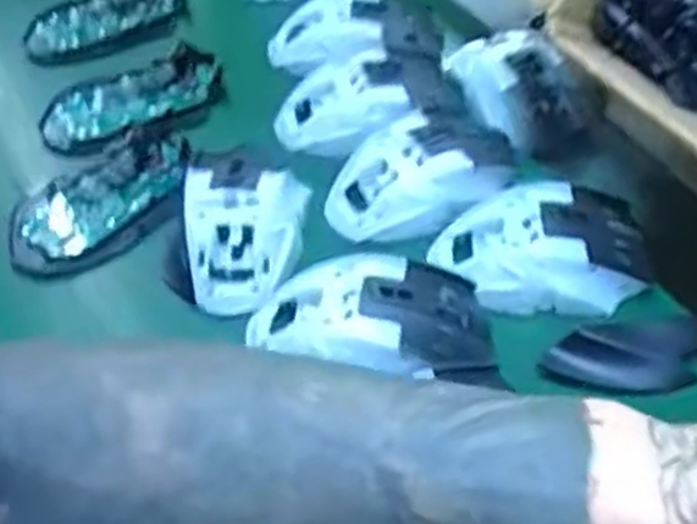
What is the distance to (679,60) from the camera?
0.43 meters

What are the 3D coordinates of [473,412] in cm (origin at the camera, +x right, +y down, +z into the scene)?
(4.2, 5.1, 31.5)

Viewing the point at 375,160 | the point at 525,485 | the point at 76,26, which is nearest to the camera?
the point at 525,485

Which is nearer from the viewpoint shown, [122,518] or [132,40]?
[122,518]

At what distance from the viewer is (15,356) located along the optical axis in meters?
0.32

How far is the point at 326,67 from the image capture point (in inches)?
22.63

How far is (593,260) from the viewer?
18.40 inches

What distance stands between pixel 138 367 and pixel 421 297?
172 millimetres

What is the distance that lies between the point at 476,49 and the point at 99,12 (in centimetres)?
27.4

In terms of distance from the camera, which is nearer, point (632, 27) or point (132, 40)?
point (632, 27)

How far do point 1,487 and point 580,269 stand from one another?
0.28m

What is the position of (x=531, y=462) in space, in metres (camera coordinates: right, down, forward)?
(0.060, 0.065, 0.304)

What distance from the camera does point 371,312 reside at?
0.44 m

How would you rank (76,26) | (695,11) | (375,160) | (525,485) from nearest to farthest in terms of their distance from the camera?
(525,485) → (695,11) → (375,160) → (76,26)

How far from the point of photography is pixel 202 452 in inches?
11.94

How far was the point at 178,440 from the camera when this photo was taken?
11.91 inches

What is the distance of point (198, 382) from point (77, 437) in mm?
41

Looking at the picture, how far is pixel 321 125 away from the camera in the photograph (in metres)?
0.56

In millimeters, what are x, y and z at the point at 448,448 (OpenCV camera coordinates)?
(33, 61, 308)

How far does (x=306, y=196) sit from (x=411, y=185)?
60 millimetres

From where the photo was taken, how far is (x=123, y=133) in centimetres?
57.1

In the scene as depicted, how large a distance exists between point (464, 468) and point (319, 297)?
0.550 feet

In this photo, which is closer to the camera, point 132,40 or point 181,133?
point 181,133
